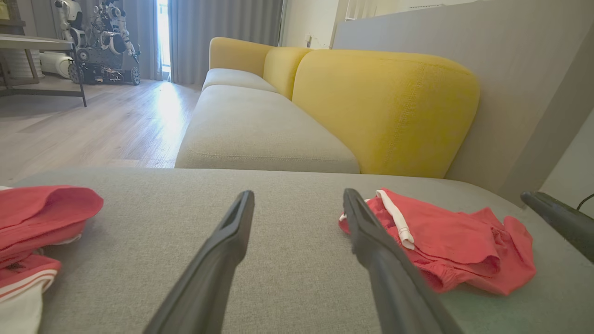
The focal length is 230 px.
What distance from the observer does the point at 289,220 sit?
32.6cm

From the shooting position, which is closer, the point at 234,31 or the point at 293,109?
the point at 293,109

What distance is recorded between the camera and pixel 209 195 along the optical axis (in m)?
0.355

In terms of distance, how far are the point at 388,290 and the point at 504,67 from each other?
933 millimetres

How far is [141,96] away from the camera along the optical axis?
226.7 cm

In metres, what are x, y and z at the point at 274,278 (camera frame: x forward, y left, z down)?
(0.241, 0.024, 0.108)

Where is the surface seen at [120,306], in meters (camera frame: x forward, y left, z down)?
(0.190, 0.154, 0.114)

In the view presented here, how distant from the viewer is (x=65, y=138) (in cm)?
121.1

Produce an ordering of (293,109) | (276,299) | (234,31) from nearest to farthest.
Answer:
(276,299) < (293,109) < (234,31)

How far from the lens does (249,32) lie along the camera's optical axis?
3.200 meters

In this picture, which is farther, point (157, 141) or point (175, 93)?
point (175, 93)

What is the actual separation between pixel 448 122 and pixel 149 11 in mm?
3675

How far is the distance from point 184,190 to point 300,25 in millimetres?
2652

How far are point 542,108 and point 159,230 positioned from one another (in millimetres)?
918

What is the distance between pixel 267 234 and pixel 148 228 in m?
0.144

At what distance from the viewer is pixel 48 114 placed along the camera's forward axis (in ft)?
4.783

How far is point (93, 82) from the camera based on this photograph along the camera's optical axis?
7.757 ft

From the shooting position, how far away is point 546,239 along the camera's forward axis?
0.421 m

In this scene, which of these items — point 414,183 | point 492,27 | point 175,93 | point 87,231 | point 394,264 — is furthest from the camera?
point 175,93

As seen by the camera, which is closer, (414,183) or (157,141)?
(414,183)

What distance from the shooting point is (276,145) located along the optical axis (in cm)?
68.0

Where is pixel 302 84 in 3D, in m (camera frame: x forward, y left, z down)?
(1.435, -0.035, -0.588)

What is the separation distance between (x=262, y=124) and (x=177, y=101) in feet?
6.599
